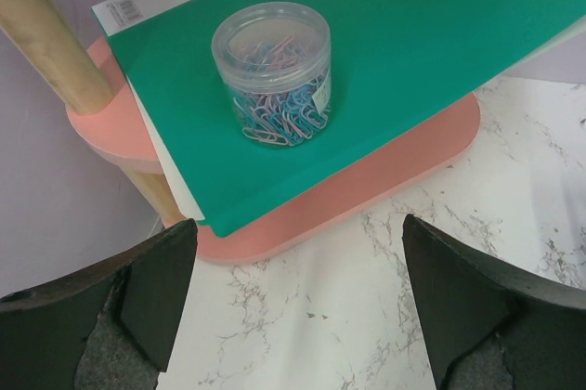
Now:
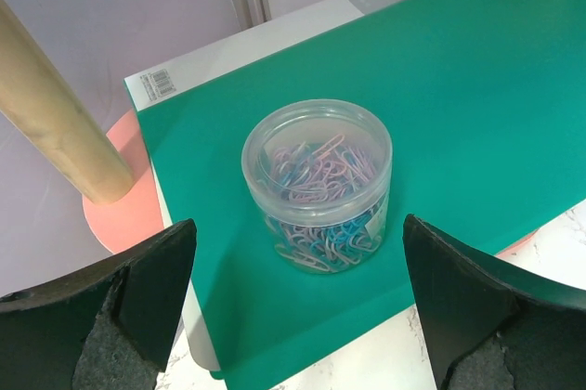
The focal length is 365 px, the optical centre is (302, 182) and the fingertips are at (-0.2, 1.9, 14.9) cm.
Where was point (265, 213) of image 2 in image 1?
[233, 90]
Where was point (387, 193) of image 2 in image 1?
[329, 69]
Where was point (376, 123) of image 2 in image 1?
[316, 15]
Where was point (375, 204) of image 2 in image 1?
[319, 76]
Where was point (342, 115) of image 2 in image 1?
[290, 15]
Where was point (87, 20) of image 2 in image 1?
out of view
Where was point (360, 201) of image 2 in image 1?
[306, 69]
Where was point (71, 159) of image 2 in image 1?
[58, 66]
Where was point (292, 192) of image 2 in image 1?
[254, 68]
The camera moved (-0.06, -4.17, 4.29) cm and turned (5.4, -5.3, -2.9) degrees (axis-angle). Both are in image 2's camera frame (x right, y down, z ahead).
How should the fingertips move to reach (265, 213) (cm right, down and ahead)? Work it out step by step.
Match in image 1: (233, 90)
Lens distortion: small
Corrected for the turn = (233, 90) rotated by (-5.4, 5.3, 2.9) degrees = (272, 124)
Disparity in y = 124 - 213 = -89 px
Pixels from centre = 124 - 182 = -58 px
Depth = (focal length * move down - pixels from centre * move ahead) / disparity = (365 * (-4.17) - (-58) * 4.29) / (-89) = (-1522.05 - (-248.82)) / (-89) = -1273.23 / (-89) = 14.3 cm
Right of the camera = (x - centre x) * depth / focal length = (265 - 302) * 14.3 / 365 = -1.4 cm
Down from the camera = (y - centre y) * depth / focal length = (213 - 182) * 14.3 / 365 = 1.2 cm
Offset = (right, down, depth) - fingertips = (-1.4, 1.2, 14.3) - (-0.2, 1.9, 14.9) = (-1.2, -0.7, -0.6) cm
Is that point where the fingertips would close? yes
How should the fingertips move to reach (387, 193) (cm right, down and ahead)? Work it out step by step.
Match in image 1: (329, 69)
Lens distortion: small
Corrected for the turn = (329, 69) rotated by (-5.4, 5.3, 2.9) degrees = (367, 107)
Disparity in y = 107 - 193 = -86 px
Pixels from centre = 107 - 182 = -75 px
Depth = (focal length * move down - pixels from centre * move ahead) / disparity = (365 * (-4.17) - (-75) * 4.29) / (-86) = (-1522.05 - (-321.75)) / (-86) = -1200.3 / (-86) = 14.0 cm
Right of the camera = (x - centre x) * depth / focal length = (387 - 302) * 14.0 / 365 = 3.3 cm
Down from the camera = (y - centre y) * depth / focal length = (193 - 182) * 14.0 / 365 = 0.4 cm
Offset = (right, down, depth) - fingertips = (3.3, 0.4, 14.0) - (-0.2, 1.9, 14.9) = (3.5, -1.5, -0.9) cm
Is that point where the fingertips would close? maybe
